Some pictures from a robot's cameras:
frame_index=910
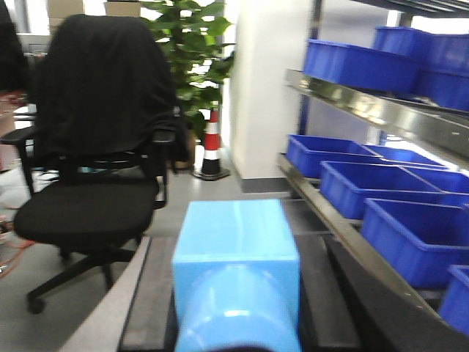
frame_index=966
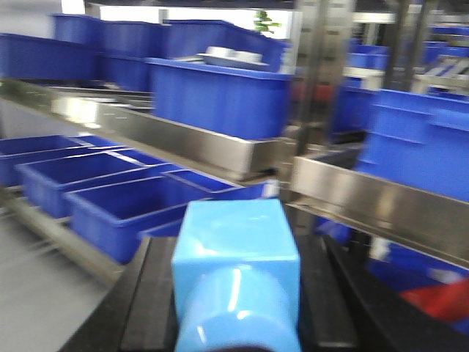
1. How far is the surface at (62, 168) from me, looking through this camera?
roughly 1.73 m
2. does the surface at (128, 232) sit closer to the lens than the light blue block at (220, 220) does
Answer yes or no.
no
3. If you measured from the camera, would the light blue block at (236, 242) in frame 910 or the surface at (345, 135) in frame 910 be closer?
the light blue block at (236, 242) in frame 910
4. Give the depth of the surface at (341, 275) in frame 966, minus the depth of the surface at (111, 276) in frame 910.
-1.42 m
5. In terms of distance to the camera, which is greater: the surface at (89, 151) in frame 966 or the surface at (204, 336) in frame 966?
the surface at (89, 151) in frame 966
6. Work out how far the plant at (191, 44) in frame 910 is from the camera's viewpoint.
roughly 2.41 m
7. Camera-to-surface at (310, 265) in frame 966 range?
roughly 0.10 m
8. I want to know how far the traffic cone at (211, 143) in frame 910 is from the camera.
roughly 2.67 m
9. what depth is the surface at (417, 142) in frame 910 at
roughly 1.07 m
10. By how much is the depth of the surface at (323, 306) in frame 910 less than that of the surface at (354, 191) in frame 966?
0.56 m
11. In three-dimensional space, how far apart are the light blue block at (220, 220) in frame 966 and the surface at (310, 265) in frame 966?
roughly 0.03 m
